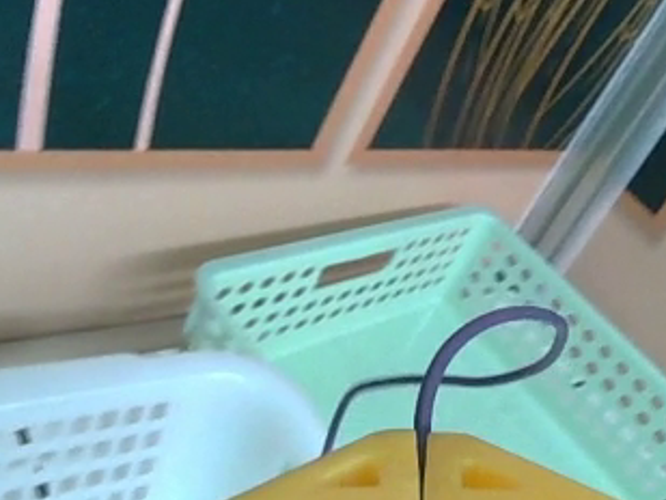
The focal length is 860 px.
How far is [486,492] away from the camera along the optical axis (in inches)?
3.08

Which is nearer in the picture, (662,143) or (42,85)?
(42,85)

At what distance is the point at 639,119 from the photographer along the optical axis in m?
0.628

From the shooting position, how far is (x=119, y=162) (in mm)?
434

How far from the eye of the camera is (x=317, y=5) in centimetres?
42.5

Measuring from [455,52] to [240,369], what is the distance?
0.813ft

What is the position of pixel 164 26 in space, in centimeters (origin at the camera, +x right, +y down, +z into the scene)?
(-7.6, -10.2, 38.9)

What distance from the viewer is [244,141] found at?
0.469 meters

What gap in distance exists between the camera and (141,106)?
0.415 meters

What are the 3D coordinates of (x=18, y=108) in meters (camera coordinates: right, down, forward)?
(-0.137, -0.063, 0.382)

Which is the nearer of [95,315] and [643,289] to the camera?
[95,315]

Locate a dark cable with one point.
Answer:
(492, 352)

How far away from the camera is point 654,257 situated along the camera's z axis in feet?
2.133

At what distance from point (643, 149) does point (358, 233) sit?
10.52 inches

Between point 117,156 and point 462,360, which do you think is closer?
point 117,156

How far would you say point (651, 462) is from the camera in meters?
0.534

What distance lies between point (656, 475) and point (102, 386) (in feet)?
1.181

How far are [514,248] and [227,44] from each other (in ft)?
0.866
